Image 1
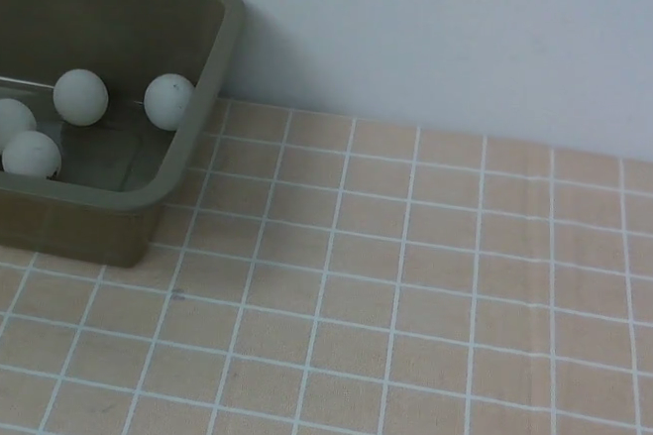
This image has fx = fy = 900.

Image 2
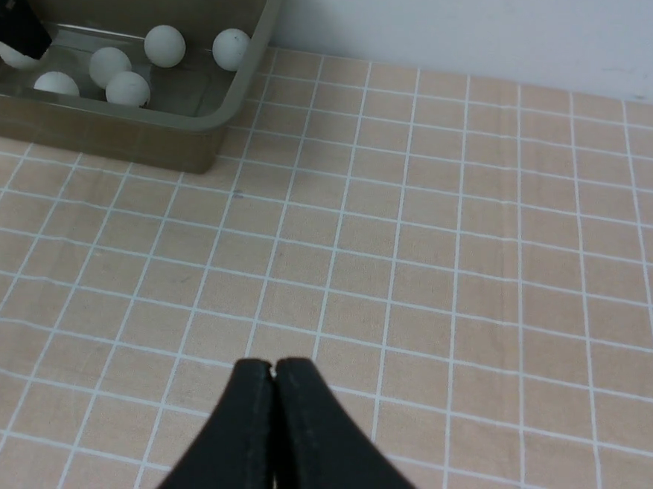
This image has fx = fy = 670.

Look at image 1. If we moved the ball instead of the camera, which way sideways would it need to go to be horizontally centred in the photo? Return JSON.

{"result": "right"}

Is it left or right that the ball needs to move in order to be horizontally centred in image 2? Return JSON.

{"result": "right"}

